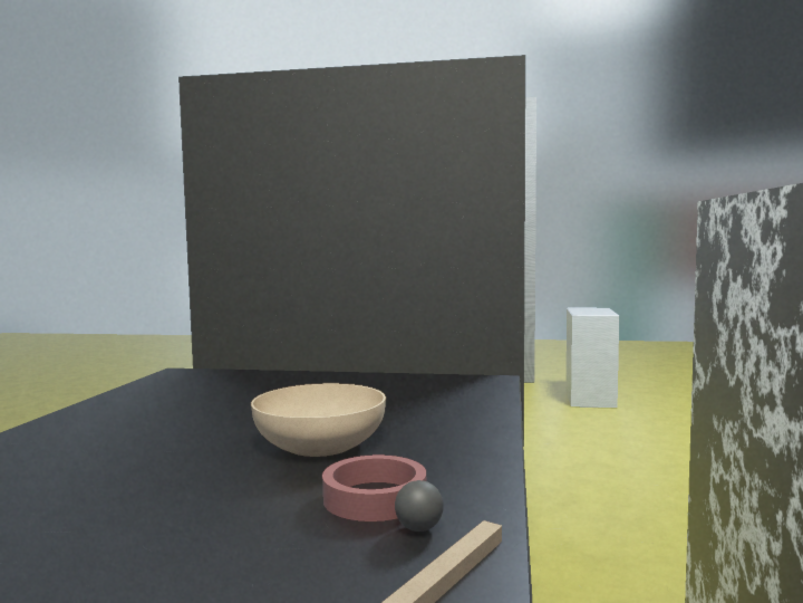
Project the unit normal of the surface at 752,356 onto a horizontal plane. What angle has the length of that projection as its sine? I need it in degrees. 90
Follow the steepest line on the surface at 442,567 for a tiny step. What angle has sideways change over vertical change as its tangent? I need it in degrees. 89
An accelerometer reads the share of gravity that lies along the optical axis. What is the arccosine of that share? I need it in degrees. 84
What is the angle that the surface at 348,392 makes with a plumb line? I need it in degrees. 6
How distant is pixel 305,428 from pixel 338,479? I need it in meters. 0.079
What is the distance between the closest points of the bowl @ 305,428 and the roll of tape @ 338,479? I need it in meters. 0.046
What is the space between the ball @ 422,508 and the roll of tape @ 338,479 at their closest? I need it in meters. 0.007
